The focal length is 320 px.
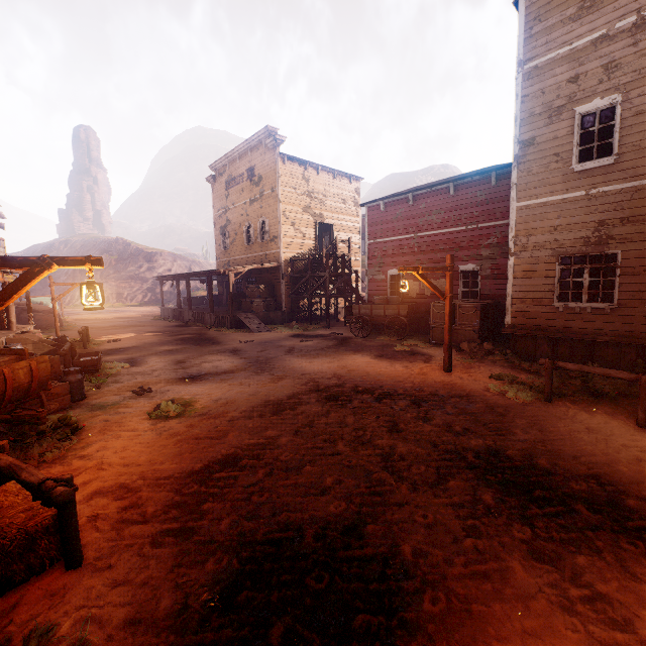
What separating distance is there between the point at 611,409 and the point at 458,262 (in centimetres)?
943

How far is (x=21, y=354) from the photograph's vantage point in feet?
18.7

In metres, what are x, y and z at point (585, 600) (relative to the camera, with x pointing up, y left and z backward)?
(-2.29, -2.17, -2.67)

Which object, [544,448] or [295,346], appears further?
[295,346]

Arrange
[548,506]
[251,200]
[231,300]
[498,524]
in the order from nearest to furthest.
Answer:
[498,524]
[548,506]
[231,300]
[251,200]

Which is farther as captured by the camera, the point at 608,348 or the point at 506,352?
the point at 506,352

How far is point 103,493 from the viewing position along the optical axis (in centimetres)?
423

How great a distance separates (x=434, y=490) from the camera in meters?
4.13

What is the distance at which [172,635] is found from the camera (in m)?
2.47

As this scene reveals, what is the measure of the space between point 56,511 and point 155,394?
5.17 m

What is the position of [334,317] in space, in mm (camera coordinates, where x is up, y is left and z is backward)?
(430, -900, -25031)

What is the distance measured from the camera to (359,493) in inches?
161

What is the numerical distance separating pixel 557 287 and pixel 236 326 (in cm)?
1593

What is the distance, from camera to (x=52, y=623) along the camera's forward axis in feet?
8.46

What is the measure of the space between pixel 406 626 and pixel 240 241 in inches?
1002

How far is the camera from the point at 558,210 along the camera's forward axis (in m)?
9.51

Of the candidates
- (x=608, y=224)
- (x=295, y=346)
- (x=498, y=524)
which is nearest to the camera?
(x=498, y=524)

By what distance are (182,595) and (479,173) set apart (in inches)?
622

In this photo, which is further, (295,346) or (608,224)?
(295,346)

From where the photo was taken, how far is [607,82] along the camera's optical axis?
850cm

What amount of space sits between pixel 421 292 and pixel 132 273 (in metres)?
56.1

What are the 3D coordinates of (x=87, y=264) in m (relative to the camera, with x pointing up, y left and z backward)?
(0.77, 3.12, -4.28)

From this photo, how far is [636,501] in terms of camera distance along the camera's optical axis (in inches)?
151
